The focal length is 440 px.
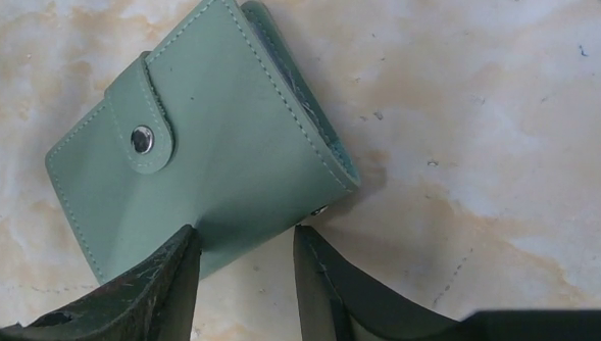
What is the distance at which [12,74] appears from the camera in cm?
20.7

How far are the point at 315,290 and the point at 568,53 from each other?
0.09 meters

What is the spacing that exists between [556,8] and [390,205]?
0.233 feet

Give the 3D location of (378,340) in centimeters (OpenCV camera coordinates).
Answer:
(0.9, 2.1, 5.5)

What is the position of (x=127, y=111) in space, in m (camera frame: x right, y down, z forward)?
(-0.062, -0.021, 0.151)

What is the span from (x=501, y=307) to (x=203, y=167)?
100mm

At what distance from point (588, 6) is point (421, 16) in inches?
1.65

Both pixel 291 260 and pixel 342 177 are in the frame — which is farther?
pixel 291 260

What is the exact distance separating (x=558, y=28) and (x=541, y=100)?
0.02 m

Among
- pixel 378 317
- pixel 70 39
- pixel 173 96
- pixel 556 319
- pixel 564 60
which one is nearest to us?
pixel 556 319

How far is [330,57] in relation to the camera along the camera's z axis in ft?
0.49

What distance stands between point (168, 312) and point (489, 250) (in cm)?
9.3

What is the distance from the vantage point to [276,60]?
0.463 ft

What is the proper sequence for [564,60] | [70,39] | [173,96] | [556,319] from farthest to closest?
[70,39] → [173,96] → [564,60] → [556,319]

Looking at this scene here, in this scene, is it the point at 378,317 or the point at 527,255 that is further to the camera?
the point at 527,255

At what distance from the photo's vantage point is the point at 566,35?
12.5 cm

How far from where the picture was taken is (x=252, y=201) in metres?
0.14

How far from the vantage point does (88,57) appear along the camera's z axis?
0.19 metres

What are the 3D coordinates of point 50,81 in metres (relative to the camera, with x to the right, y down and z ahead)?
(-0.118, -0.042, 0.198)

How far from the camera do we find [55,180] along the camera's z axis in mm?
170

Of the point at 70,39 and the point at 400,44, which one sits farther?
the point at 70,39

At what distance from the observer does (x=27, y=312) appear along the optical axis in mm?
210

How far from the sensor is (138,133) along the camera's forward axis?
0.15 m
